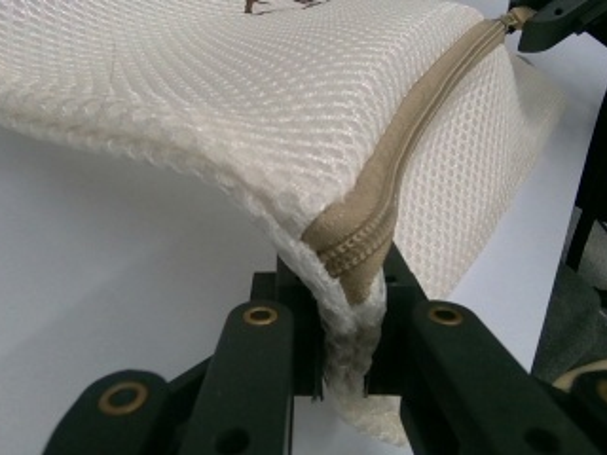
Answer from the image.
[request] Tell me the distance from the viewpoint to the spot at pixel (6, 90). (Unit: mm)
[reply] Approximately 84 millimeters.
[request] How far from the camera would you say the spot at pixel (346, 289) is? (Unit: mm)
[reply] Approximately 75 millimeters.
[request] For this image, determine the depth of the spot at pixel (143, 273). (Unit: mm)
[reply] Approximately 108 millimeters.
